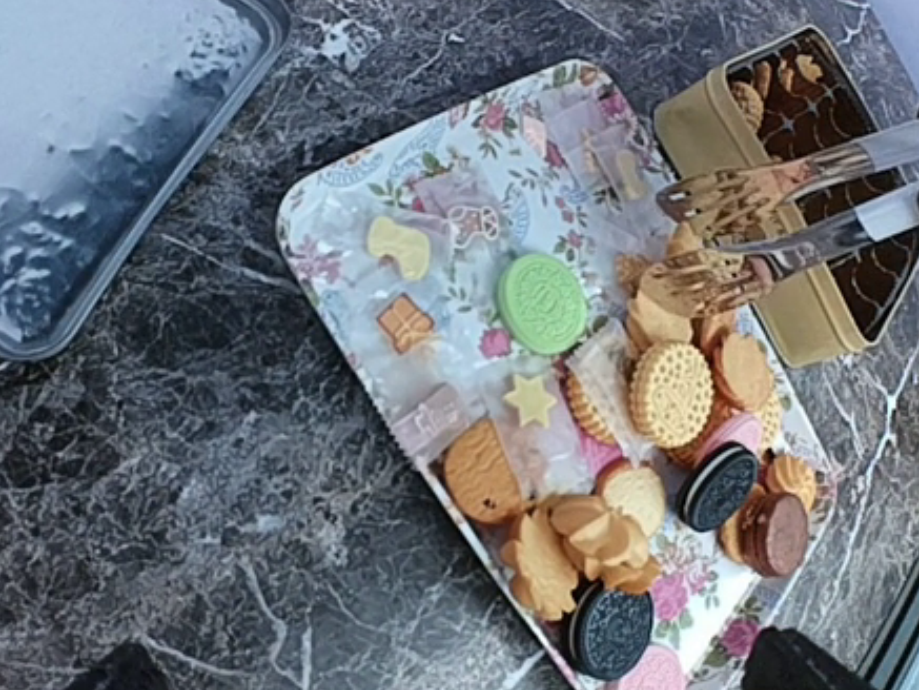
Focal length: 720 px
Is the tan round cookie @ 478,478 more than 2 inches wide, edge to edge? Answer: No
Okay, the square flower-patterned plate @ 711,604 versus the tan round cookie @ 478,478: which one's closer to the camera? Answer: tan round cookie
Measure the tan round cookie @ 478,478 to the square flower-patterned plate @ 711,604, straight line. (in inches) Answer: 6.1
